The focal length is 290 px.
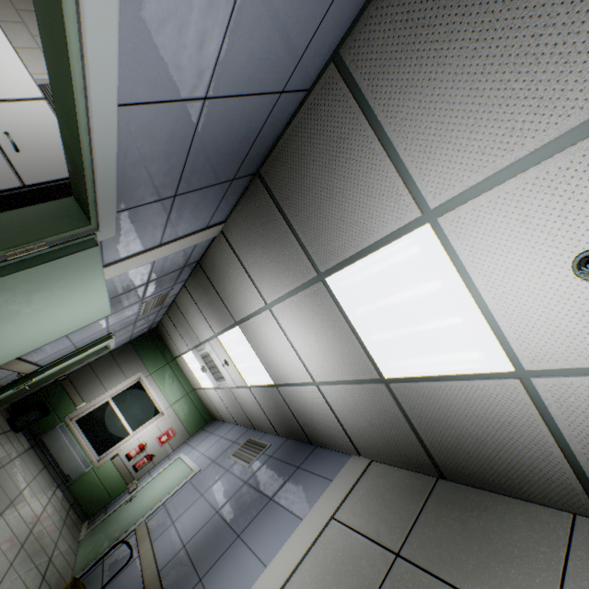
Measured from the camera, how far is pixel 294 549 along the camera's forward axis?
264cm

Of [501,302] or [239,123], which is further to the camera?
[239,123]

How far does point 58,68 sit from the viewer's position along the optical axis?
978 millimetres

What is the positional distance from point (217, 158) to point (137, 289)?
2388mm

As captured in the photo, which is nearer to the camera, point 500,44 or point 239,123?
point 500,44

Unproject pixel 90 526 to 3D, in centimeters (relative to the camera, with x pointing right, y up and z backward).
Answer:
(-414, -472, -598)

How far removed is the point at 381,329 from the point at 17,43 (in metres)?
3.80

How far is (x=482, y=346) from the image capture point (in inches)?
66.7

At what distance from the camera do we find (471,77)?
1.20m

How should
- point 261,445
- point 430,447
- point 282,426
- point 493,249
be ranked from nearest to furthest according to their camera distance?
point 493,249, point 430,447, point 282,426, point 261,445

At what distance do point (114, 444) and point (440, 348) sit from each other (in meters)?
8.05

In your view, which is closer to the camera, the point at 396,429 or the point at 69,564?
the point at 396,429

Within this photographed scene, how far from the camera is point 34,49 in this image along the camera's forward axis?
252 centimetres

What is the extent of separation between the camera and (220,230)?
319 cm

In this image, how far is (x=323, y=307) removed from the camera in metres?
2.55

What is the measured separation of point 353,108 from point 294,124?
0.46 metres

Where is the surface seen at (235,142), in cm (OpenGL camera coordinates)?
(-37, 94, -181)

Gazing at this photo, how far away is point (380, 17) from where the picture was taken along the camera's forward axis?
1.32 metres

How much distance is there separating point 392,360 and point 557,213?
4.52ft

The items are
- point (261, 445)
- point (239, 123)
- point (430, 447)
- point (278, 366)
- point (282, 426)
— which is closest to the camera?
point (239, 123)

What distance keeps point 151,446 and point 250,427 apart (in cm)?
322

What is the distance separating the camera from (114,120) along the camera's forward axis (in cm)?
114

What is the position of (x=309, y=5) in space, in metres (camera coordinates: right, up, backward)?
(0.06, 1.17, -1.19)
